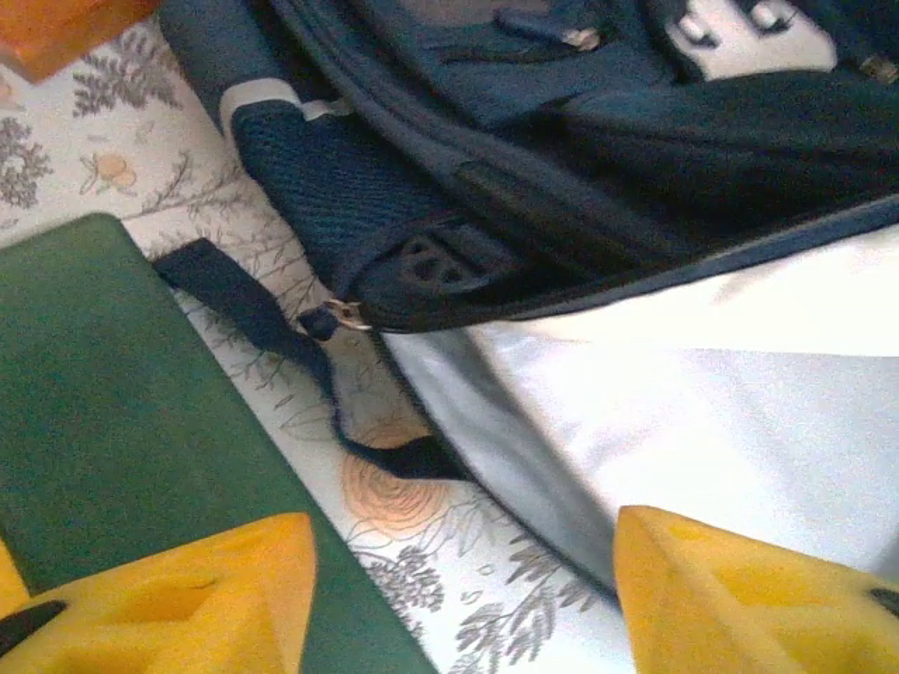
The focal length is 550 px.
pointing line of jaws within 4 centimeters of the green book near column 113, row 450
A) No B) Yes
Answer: A) No
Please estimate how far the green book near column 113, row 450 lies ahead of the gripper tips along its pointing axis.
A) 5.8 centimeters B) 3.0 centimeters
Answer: A) 5.8 centimeters
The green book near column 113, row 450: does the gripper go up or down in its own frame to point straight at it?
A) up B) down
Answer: B) down
